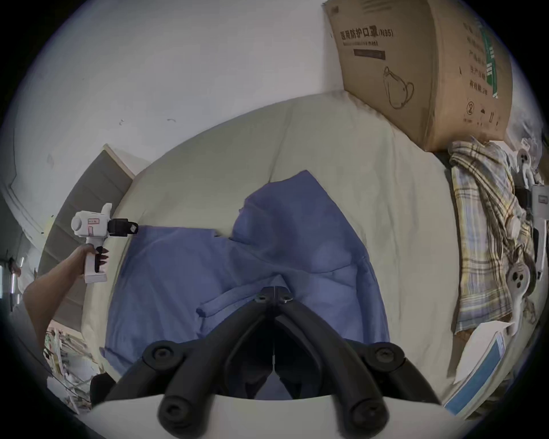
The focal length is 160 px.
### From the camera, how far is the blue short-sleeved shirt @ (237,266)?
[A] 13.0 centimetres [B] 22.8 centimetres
B

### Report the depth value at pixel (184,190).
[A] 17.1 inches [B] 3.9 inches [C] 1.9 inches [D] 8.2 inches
A

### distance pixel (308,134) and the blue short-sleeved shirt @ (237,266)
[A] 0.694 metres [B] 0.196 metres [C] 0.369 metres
C

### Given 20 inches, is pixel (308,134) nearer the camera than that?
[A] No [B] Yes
B

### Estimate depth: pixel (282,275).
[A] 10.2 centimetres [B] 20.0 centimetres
B

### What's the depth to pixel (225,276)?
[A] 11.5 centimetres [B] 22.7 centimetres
B

